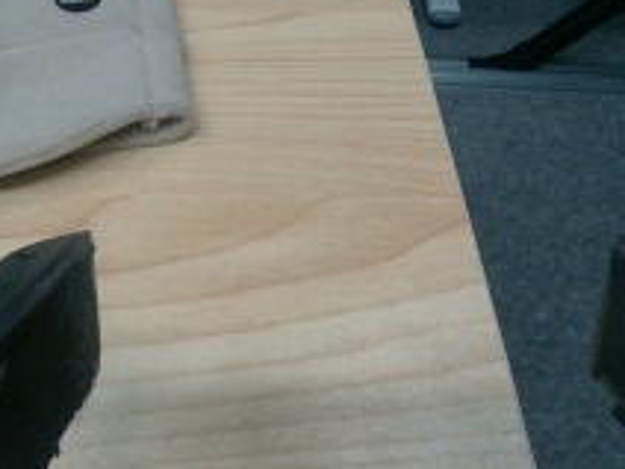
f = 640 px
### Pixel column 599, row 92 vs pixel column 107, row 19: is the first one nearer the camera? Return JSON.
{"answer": false}

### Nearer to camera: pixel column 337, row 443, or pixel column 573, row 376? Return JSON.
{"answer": "pixel column 337, row 443"}

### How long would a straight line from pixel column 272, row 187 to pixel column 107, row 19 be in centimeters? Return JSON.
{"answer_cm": 8.5}

